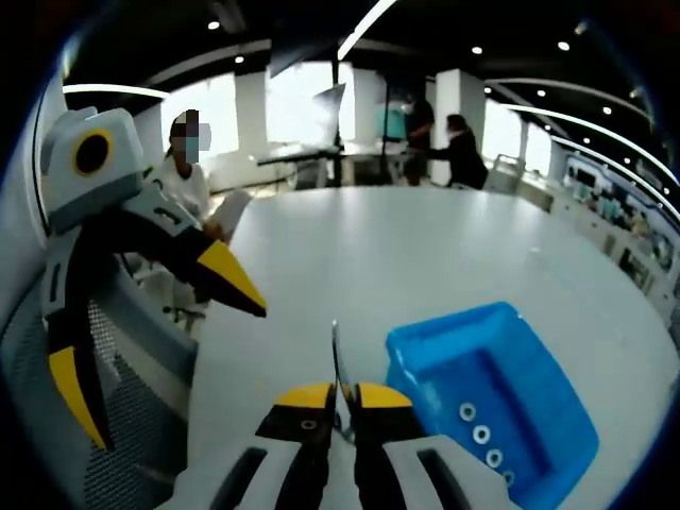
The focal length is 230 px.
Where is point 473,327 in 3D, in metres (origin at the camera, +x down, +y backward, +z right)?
(0.047, -0.163, 0.110)

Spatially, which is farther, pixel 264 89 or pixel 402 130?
pixel 264 89

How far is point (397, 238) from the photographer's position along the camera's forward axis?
37.8 centimetres

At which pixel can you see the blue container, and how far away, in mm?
(451, 322), 153 mm

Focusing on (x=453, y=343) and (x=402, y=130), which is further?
(x=402, y=130)

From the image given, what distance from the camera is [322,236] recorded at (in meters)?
0.380

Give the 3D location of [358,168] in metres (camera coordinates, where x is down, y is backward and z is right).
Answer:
(-1.252, -2.513, 0.189)

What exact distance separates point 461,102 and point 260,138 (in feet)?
11.062

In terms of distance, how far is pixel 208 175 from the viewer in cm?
326.6

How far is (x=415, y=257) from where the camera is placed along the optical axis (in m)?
0.325

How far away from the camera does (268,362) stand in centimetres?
17.9

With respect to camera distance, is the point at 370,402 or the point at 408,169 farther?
the point at 408,169

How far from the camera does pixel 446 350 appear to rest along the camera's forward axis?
16.9 cm

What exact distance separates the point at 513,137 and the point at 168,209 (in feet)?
17.527

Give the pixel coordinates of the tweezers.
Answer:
(335, 356)

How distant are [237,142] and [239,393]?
4119 mm

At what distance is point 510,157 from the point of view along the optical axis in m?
1.141

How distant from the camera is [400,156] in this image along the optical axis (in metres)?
1.975

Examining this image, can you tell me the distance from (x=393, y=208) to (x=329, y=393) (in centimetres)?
48.3
